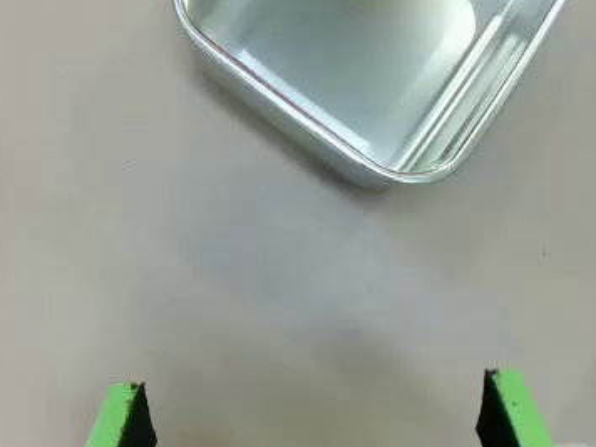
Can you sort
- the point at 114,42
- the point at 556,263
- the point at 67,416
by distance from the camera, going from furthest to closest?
the point at 556,263 > the point at 114,42 > the point at 67,416

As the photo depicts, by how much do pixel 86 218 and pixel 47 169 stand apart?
0.090 ft

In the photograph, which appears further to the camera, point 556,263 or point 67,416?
point 556,263

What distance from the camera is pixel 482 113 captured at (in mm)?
218

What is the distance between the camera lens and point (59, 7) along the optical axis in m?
0.250

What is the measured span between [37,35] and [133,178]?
0.082m

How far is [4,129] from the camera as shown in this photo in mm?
240

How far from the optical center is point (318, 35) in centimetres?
26.6

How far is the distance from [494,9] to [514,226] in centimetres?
10.9

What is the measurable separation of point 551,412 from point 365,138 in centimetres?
15.8

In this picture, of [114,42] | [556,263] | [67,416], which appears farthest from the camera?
[556,263]

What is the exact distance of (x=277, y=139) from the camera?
25.8 centimetres

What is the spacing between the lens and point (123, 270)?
24.1cm

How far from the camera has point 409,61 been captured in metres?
0.270

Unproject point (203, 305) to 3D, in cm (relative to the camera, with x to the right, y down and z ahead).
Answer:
(-3.9, 3.4, 24.5)

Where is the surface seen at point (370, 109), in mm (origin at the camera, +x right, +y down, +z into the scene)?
(32, -51, 263)

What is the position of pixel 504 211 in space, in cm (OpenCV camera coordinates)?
(9.7, -0.6, 27.1)

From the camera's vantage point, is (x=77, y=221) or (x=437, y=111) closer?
(x=77, y=221)

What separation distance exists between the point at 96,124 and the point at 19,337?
0.316 ft

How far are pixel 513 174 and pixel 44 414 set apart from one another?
0.776 feet

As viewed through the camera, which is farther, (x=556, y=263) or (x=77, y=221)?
(x=556, y=263)

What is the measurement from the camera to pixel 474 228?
0.267m

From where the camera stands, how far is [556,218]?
27.5 centimetres
